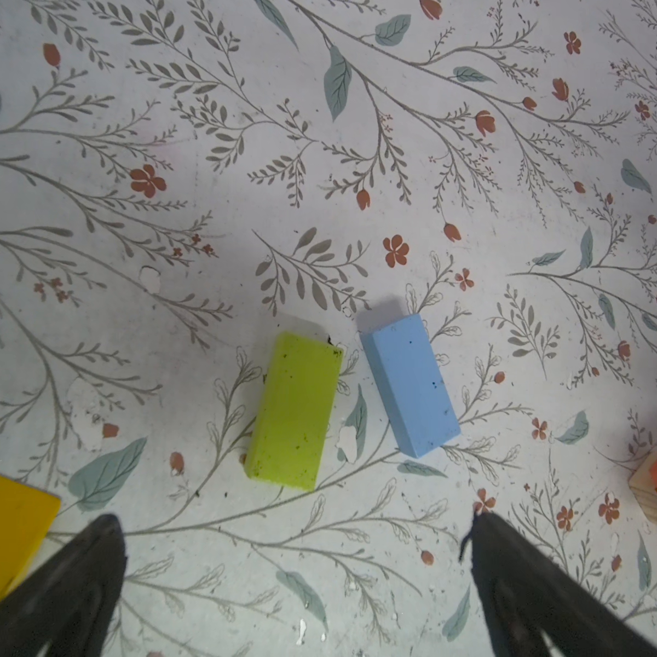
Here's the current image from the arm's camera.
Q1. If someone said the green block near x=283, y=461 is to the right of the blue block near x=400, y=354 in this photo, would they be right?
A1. no

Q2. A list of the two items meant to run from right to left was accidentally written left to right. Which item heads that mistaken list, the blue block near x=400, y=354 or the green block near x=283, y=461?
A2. the green block

